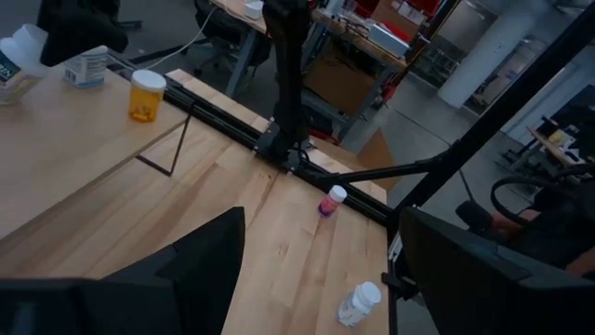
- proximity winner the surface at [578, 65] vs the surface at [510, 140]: the surface at [578, 65]
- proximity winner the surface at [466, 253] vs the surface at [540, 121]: the surface at [466, 253]
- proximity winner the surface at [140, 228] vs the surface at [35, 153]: the surface at [35, 153]
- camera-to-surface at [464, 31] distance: 18 feet
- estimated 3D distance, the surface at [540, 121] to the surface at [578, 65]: 3 feet
